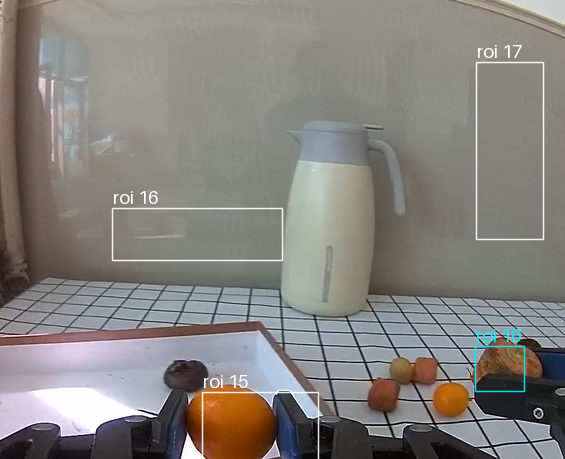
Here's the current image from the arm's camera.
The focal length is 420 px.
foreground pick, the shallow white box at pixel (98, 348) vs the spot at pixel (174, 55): the shallow white box at pixel (98, 348)
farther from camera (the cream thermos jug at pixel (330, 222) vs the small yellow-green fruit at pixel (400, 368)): the cream thermos jug
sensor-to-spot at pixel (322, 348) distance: 19.2 inches
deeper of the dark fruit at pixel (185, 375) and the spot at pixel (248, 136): the spot at pixel (248, 136)
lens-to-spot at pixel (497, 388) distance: 6.2 inches
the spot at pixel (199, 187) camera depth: 27.1 inches
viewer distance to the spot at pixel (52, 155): 26.4 inches
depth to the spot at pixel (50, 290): 24.2 inches
